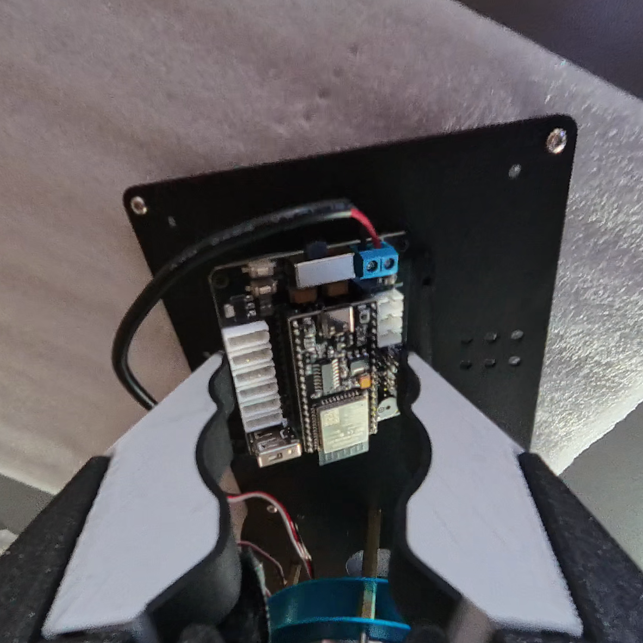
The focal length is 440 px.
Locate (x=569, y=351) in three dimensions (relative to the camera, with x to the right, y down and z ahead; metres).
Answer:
(0.086, 0.012, 0.153)

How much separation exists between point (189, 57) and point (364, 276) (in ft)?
0.260

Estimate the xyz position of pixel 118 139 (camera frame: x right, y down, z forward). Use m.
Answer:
(-0.065, -0.055, 0.151)

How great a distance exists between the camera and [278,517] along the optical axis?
0.209 metres

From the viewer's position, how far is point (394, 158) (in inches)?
5.13

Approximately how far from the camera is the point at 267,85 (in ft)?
0.452

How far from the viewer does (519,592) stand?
5.9 centimetres

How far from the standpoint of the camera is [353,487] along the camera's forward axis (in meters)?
0.192

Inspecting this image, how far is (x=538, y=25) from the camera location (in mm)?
123

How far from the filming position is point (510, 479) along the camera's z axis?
3.20 inches

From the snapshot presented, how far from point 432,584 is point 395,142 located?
0.110 m

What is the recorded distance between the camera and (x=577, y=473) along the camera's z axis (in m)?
0.181

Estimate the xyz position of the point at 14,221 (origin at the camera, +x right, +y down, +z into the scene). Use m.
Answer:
(-0.114, -0.034, 0.171)

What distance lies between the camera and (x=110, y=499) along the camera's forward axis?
0.248 ft
